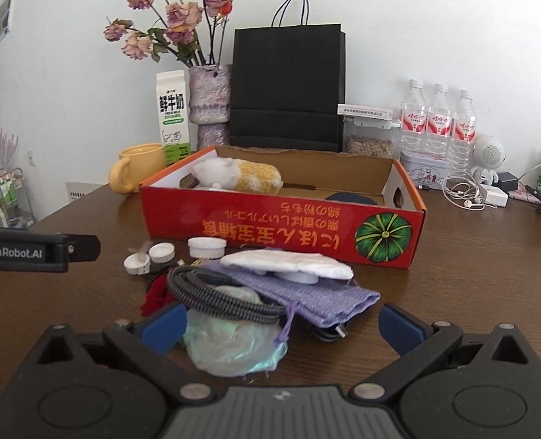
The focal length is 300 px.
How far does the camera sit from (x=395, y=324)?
0.108 m

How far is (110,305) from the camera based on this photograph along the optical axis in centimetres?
24.7

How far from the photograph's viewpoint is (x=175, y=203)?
33.1cm

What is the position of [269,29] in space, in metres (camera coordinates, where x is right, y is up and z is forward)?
(-0.006, 0.425, 0.561)

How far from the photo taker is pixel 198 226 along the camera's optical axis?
337 mm

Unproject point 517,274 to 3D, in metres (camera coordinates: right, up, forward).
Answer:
(0.313, -0.065, 0.274)

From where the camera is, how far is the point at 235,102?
0.650 metres

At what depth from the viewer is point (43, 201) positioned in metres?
1.319

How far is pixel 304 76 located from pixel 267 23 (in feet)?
0.742

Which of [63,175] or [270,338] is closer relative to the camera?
[270,338]

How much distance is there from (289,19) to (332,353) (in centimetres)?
72.3

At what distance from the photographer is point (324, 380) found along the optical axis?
180 mm

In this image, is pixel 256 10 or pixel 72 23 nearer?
pixel 256 10

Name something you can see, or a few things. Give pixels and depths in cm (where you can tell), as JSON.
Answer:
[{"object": "iridescent plastic wrap", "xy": [235, 345], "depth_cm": 16.2}, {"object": "braided cable coil", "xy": [218, 295]}, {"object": "lilac drawstring pouch", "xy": [323, 298], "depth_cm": 21.3}]

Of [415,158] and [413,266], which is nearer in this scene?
[413,266]

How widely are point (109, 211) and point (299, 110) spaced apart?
0.428 metres

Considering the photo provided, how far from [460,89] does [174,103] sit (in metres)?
0.682

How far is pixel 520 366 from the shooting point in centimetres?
4.7
